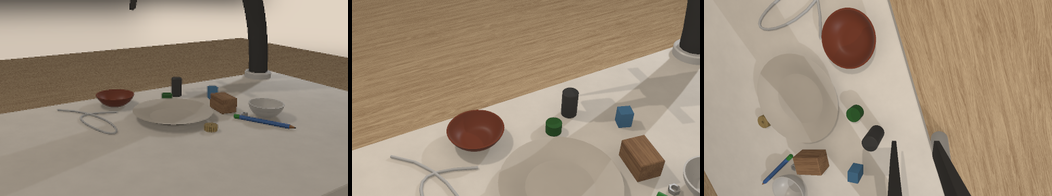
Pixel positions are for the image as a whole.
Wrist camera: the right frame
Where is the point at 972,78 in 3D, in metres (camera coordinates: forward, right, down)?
(0.972, 0.459, -0.094)

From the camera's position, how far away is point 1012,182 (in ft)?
3.452

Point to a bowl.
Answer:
(849, 38)

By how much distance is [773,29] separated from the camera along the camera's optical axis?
0.401 m

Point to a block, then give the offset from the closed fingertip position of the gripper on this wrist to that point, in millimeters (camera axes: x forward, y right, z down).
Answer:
(855, 173), offset (272, -70, 120)

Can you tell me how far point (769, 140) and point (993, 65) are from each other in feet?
3.135

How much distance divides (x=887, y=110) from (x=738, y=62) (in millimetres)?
357

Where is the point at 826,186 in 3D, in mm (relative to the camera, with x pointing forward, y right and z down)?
(480, -125, 213)

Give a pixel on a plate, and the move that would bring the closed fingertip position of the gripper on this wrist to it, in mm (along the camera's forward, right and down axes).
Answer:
(797,98), offset (296, -197, -32)

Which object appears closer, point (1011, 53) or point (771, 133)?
point (771, 133)

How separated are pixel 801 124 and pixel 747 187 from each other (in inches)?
11.64

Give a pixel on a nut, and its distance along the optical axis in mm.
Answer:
(792, 167), 485 mm

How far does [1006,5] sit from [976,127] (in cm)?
58.2

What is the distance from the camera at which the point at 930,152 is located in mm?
386

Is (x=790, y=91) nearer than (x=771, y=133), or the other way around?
(x=790, y=91)

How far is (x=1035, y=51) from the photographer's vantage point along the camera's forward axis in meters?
0.876

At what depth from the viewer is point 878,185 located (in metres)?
0.439

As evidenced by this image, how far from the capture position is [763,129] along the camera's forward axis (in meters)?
0.485

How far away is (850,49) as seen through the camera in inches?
14.53

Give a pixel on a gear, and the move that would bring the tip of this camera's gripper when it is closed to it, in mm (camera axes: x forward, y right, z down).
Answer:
(763, 122), offset (335, -293, 24)

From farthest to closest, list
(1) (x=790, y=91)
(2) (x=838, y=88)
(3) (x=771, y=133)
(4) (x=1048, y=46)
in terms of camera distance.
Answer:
(4) (x=1048, y=46) → (3) (x=771, y=133) → (1) (x=790, y=91) → (2) (x=838, y=88)

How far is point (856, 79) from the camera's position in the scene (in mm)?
386

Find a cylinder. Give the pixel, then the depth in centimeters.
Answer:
[873, 138], 35.1 centimeters
